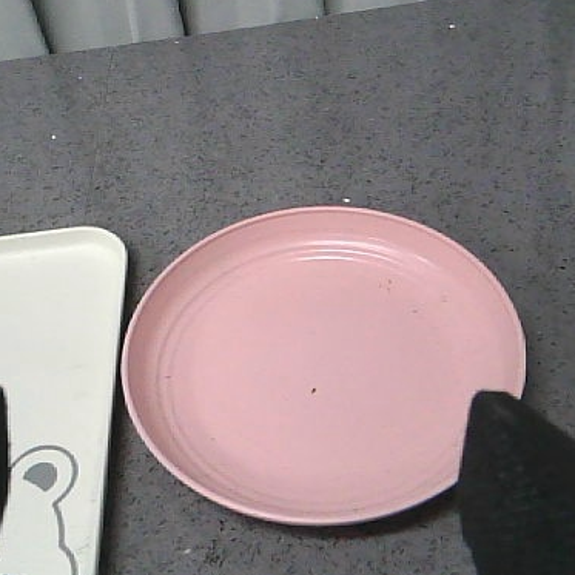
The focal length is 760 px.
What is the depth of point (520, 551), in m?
0.09
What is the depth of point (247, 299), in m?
0.44
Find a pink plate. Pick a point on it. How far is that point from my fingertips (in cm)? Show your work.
Where the fingertips would meet: at (243, 445), depth ≈ 12.0 cm
Pink plate: at (309, 355), depth ≈ 40.6 cm
Forward = object depth - fingertip depth = 40.6 - 12.0 = 28.6 cm
Right of the fingertips ≈ 3.5 cm
Down from the fingertips ≈ 2.3 cm
Straight-line distance = √(forward² + right² + down²) = √(28.6² + 3.5² + 2.3²) = 28.9 cm
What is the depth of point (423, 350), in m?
0.40
